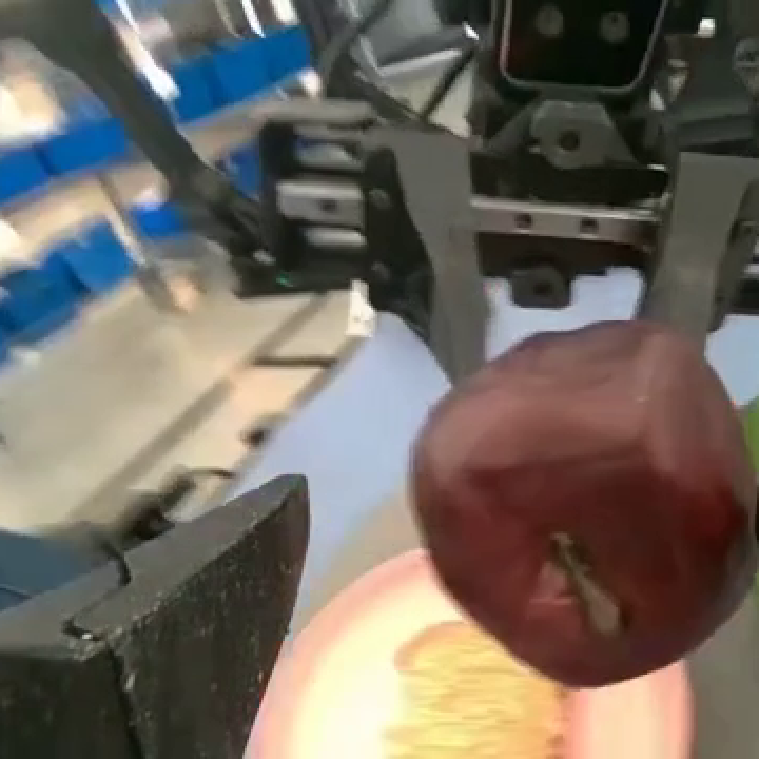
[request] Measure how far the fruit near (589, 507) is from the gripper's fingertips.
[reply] 1.1 cm
